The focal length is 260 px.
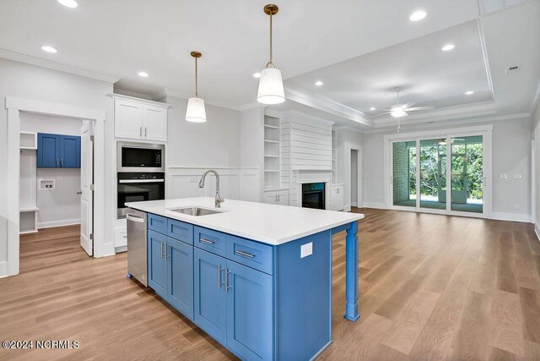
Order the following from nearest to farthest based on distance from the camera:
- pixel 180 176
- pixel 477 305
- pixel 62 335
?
pixel 62 335, pixel 477 305, pixel 180 176

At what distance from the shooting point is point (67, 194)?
6148 mm

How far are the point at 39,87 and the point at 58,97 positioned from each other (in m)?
0.21

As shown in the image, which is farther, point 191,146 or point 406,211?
point 406,211

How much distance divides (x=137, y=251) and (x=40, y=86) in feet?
8.42

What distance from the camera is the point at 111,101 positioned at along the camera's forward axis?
399 centimetres

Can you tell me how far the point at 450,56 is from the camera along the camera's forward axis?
3.78 m

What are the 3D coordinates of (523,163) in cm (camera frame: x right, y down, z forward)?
(616, -41, 639)

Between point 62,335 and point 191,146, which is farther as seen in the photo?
point 191,146

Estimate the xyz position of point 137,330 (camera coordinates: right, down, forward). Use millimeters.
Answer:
(-1062, 1194, 2104)

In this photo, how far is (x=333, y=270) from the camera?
3254 millimetres

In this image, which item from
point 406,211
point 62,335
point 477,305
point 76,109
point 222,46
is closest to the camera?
point 62,335

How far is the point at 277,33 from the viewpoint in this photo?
2764 mm

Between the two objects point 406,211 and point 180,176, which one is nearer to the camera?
point 180,176

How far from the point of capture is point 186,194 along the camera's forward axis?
488 cm

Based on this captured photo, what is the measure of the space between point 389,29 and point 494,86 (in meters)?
2.95

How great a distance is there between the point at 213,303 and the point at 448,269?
3.06 metres

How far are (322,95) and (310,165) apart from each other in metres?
1.73

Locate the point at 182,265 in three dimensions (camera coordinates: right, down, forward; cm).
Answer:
(-72, 69, 216)

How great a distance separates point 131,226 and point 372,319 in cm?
262

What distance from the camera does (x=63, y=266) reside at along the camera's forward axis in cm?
350

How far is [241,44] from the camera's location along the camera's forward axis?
3021mm

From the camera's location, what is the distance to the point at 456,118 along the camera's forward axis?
689 cm
